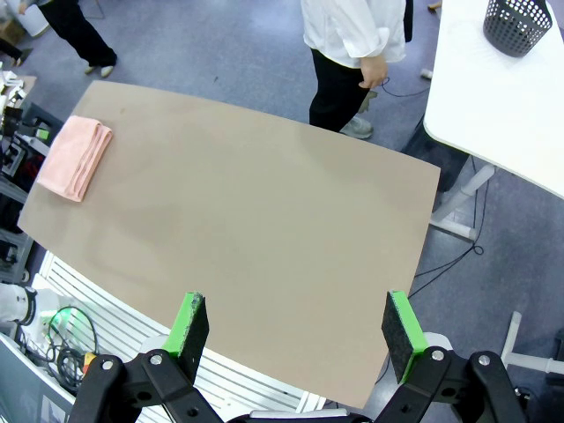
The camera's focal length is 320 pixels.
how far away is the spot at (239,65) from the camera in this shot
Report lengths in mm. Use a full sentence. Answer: Looking through the camera, the spot at (239,65) is about 2011 millimeters away.
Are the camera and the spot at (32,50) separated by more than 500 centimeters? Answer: No.
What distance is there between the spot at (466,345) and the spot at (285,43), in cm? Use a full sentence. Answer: Measured point to point, the spot at (466,345) and the spot at (285,43) are 220.8 centimeters apart.
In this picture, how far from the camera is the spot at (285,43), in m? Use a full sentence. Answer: The camera is separated from the spot at (285,43) by 2.030 meters.
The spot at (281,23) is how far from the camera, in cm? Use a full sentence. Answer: Seen from the camera, the spot at (281,23) lies at a depth of 210.4 centimeters.
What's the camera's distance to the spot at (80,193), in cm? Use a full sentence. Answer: From the lens, the spot at (80,193) is about 80.9 centimeters away.
